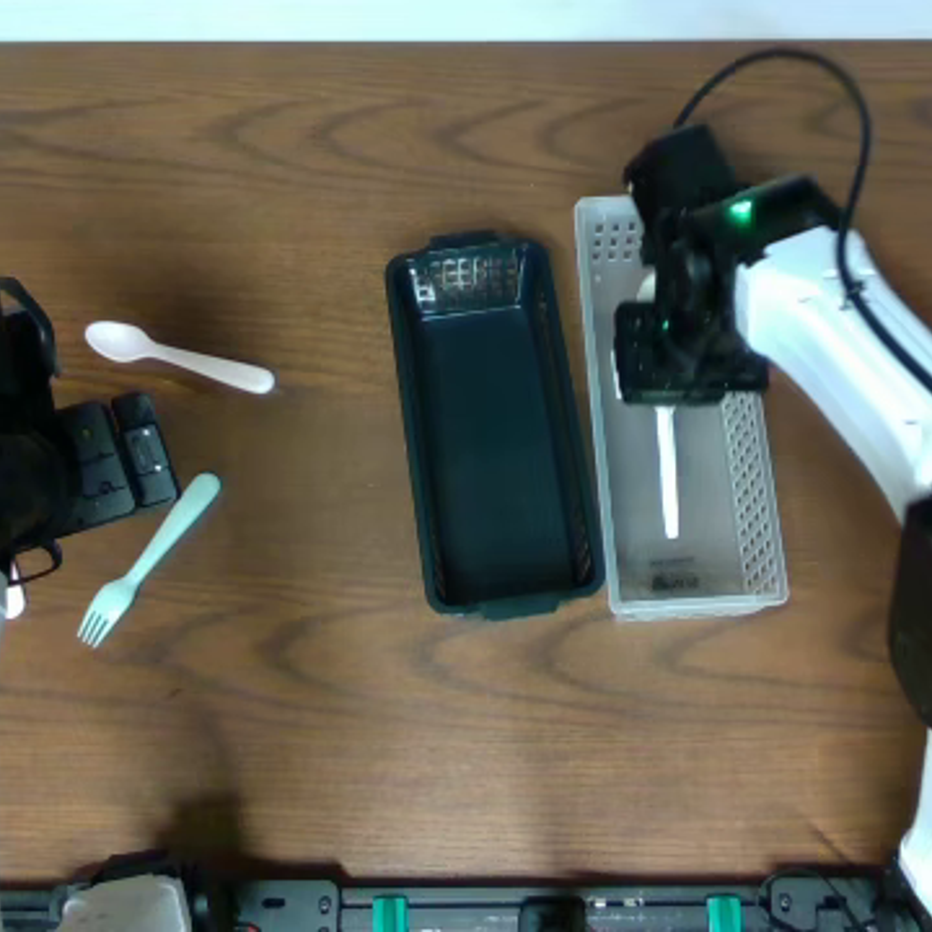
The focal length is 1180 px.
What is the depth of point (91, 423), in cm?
63.9
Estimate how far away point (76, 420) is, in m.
0.64
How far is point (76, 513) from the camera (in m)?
0.64
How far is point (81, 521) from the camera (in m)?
0.64
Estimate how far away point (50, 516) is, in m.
0.60
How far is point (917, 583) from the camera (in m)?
0.51
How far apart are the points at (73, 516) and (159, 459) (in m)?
0.06
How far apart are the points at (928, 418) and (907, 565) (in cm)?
6.6
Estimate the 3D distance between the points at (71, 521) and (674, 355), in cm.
38.3
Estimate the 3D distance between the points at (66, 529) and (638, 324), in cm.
39.1
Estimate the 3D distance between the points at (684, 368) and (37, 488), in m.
0.41
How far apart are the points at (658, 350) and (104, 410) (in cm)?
35.7
